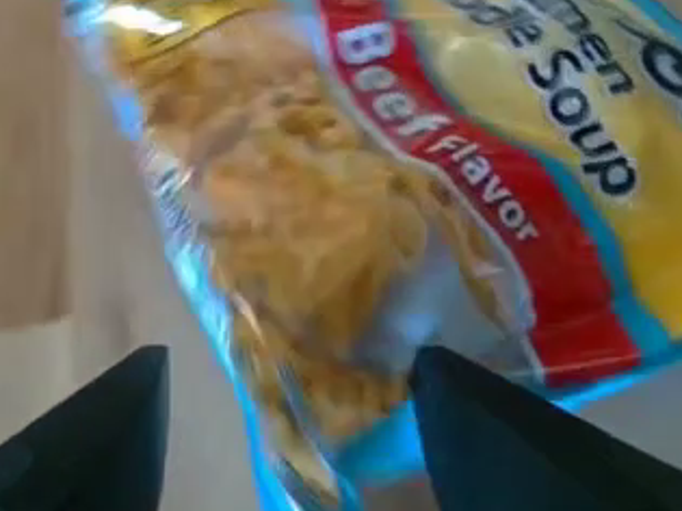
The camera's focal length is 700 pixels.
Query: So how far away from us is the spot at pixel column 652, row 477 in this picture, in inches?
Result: 2.8 in
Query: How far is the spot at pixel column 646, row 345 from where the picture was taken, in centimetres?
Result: 11.7 cm
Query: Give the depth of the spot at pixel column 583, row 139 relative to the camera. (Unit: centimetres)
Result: 12.0 cm
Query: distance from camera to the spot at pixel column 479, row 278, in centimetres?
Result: 11.3 cm
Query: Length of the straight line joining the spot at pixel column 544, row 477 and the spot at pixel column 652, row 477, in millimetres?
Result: 10 mm
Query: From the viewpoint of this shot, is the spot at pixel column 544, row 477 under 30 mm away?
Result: no
